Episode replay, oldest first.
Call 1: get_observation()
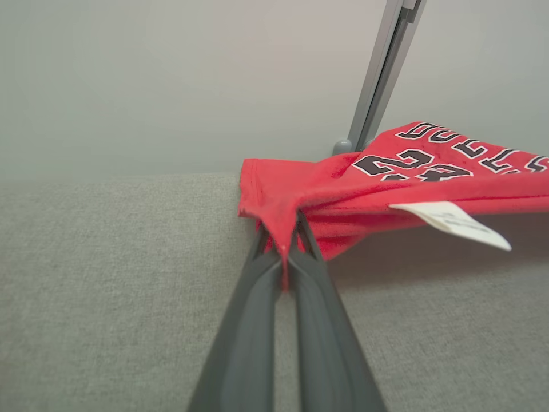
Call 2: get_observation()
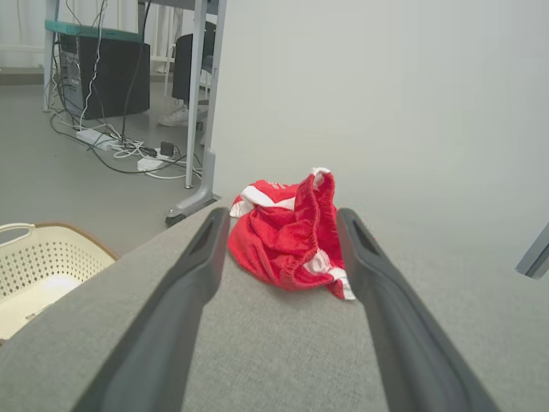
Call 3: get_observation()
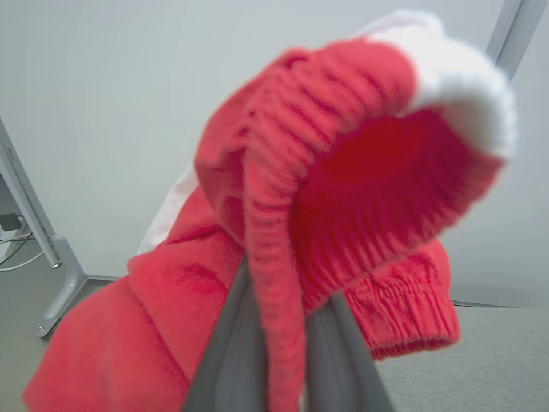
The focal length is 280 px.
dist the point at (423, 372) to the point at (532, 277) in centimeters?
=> 60.7
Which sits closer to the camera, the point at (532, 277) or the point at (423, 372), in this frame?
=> point at (423, 372)
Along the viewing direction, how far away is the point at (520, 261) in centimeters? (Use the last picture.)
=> 70.8
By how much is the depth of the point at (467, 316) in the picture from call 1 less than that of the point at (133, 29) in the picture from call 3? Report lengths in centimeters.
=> 30.8
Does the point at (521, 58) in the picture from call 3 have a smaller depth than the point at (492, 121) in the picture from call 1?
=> yep
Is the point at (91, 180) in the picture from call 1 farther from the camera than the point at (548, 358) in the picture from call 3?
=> nope
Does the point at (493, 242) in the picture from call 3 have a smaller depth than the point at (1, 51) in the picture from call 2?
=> yep
